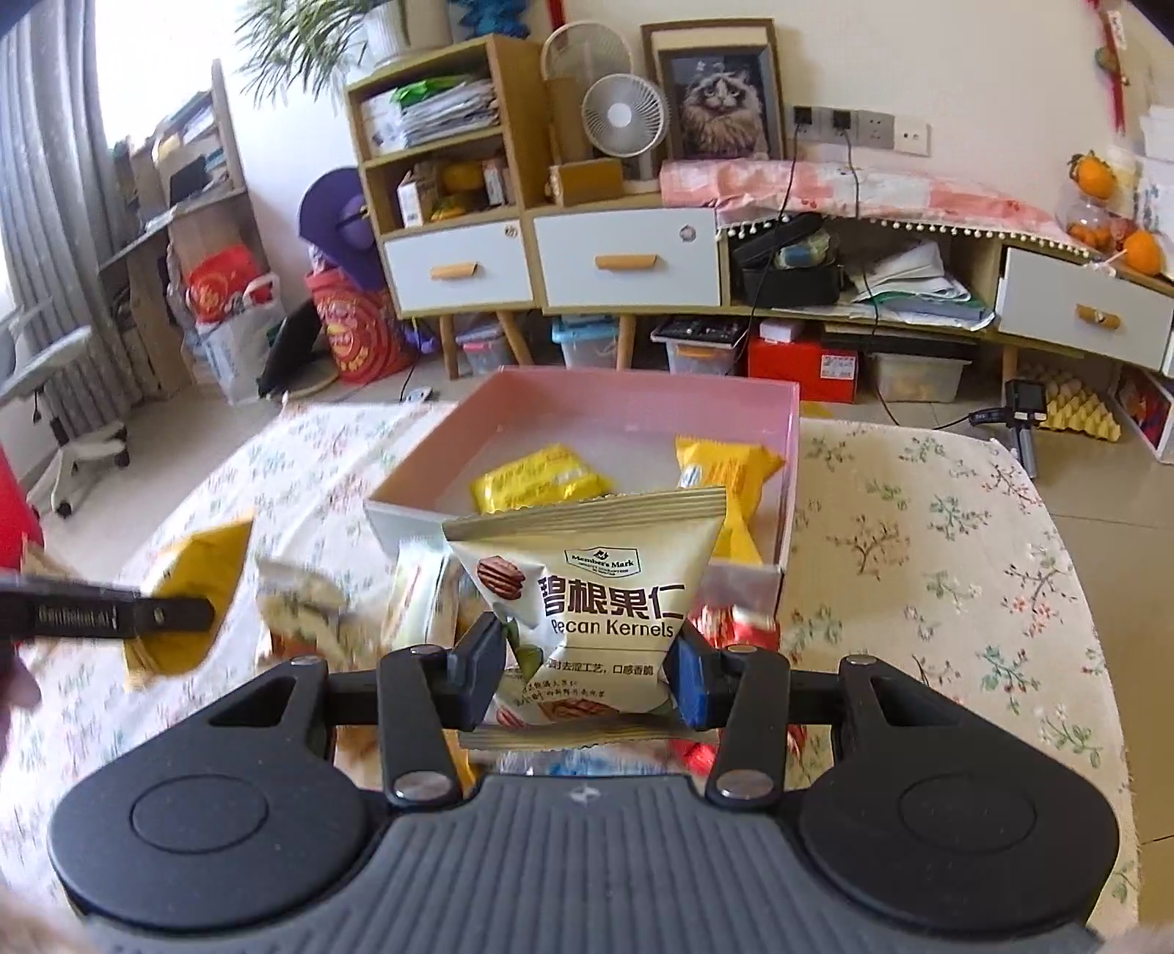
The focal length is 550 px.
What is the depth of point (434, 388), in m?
1.334
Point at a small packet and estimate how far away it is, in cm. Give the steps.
Location: (548, 475)
Opposite edges: (472, 486), (589, 468)
Apparent size = sqrt((589 - 472)**2 + (486 - 468)**2) = 118 px
Real size ~ 8.1 cm
Distance = focal length * real size / apparent size = 550 * 8.1 / 118 = 37.8 cm
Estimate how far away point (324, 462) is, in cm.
48.5
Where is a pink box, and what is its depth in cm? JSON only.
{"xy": [621, 422], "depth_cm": 44.7}
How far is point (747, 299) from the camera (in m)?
0.974
